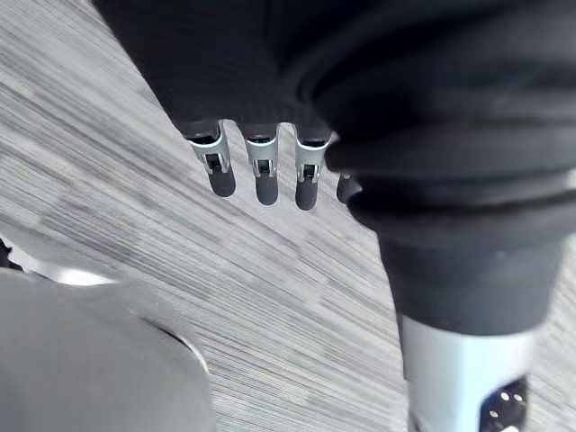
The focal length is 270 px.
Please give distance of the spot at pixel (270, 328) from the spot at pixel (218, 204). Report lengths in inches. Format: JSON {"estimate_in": 11.7}
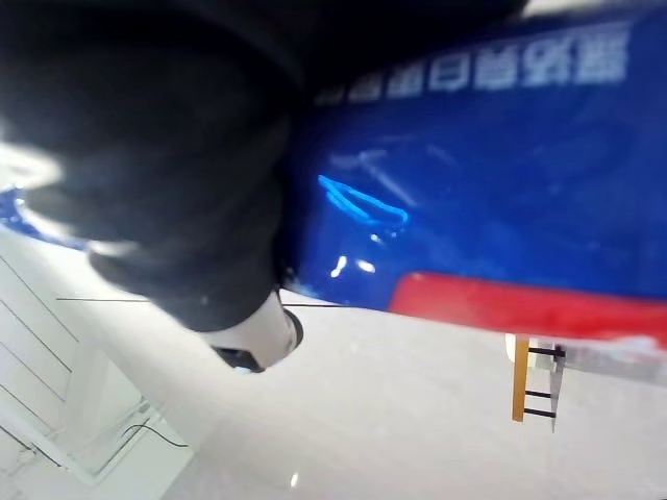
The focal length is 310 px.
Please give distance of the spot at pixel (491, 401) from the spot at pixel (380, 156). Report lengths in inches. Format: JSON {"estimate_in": 26.0}
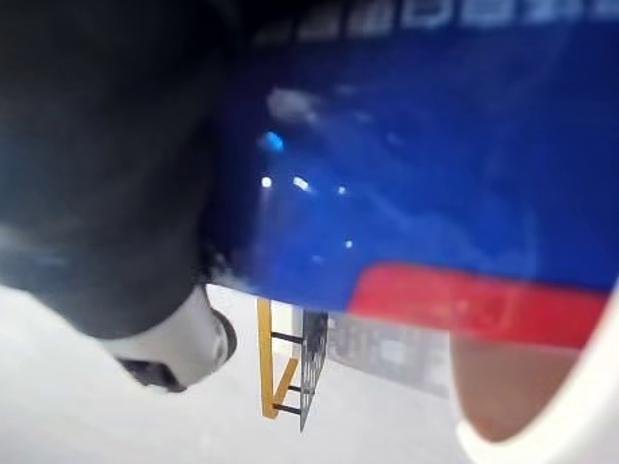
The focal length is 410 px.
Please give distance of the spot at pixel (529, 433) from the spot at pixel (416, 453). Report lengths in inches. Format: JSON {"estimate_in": 25.3}
